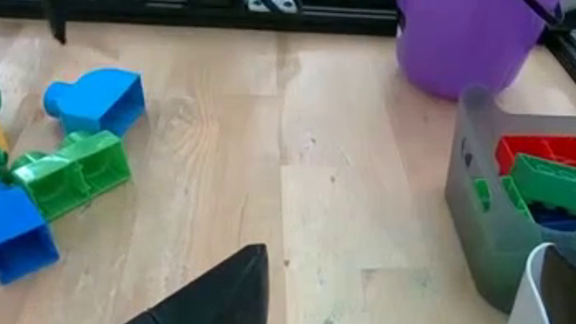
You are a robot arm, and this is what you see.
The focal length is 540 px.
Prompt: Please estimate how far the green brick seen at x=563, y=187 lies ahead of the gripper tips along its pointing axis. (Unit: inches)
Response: 8.4 in.

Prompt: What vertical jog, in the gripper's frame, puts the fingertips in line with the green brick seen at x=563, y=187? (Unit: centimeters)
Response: 6.7 cm down.

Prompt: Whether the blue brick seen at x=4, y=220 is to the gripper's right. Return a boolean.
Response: False

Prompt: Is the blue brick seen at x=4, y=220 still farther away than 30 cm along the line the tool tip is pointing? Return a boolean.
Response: False

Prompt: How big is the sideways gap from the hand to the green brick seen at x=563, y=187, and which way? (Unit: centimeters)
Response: 11.6 cm to the right.

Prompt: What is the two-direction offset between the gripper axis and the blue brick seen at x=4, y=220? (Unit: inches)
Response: 7.8 in to the left, 2.6 in down.

